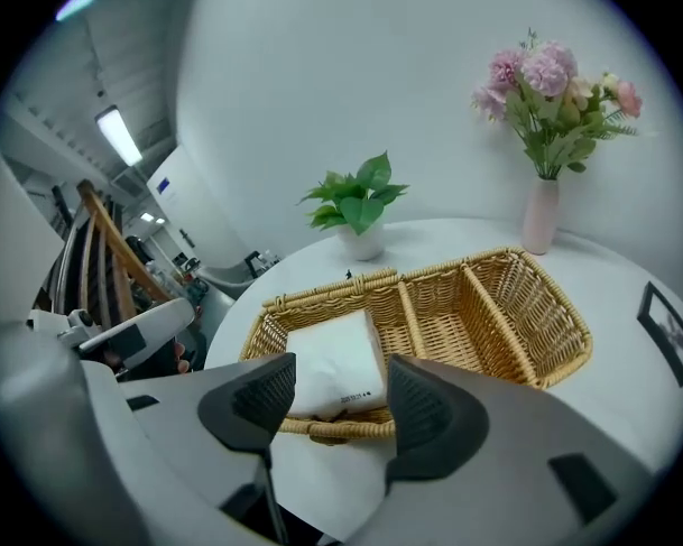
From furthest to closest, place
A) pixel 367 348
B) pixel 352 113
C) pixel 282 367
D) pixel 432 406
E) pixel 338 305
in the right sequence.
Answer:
pixel 352 113 > pixel 338 305 > pixel 367 348 > pixel 282 367 > pixel 432 406

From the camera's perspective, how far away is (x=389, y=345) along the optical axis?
200 millimetres

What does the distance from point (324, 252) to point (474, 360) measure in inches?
16.33

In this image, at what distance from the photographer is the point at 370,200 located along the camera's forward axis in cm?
24.4

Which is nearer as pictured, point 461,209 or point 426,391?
point 426,391

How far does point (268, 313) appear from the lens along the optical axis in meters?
0.214

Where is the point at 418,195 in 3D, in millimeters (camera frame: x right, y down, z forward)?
(195, -194, 383)

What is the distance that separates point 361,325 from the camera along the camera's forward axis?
0.186 meters

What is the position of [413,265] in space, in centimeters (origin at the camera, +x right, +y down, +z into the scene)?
(13.6, -1.5, 30.7)

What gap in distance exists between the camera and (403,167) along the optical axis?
14.10 inches

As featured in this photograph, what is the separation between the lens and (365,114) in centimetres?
31.3

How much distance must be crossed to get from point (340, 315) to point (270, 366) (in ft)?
0.463

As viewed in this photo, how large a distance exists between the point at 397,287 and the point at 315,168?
0.515 m

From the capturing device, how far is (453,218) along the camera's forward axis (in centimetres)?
36.3

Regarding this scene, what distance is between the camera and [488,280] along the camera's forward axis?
0.553 ft

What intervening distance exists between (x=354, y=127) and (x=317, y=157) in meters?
0.168

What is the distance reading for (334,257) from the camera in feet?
1.422

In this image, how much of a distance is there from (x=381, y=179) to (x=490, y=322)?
9.88 inches

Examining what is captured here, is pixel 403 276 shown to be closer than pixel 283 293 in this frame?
Yes

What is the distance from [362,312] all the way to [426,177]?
35.3cm

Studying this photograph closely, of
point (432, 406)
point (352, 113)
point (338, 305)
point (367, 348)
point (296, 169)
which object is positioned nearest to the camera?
point (432, 406)

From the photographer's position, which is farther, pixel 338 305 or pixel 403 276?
pixel 338 305

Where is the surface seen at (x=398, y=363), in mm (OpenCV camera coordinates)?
(29, 47, 79)
